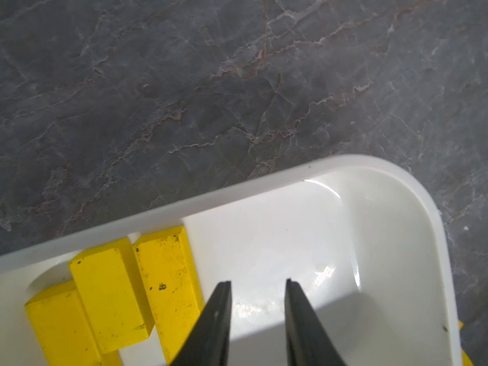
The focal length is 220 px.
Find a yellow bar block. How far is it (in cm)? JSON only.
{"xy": [57, 316], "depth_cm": 13.0}
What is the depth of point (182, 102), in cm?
14.3
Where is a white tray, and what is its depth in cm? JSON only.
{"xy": [336, 224], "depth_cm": 16.1}
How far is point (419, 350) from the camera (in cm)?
13.3
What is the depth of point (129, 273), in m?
0.135
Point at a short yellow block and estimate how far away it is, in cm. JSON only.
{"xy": [105, 270], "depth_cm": 13.1}
